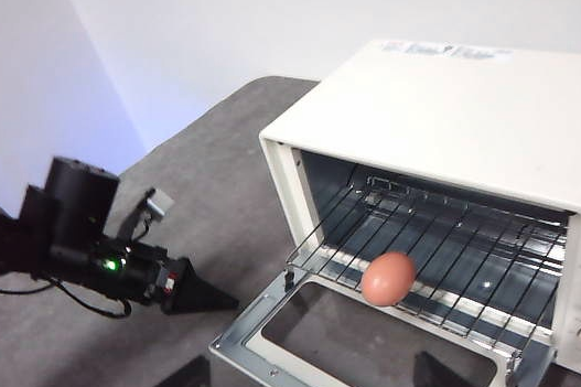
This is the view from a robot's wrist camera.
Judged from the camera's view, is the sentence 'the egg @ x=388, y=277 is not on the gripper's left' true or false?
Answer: true
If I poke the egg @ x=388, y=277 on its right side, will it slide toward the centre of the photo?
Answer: yes
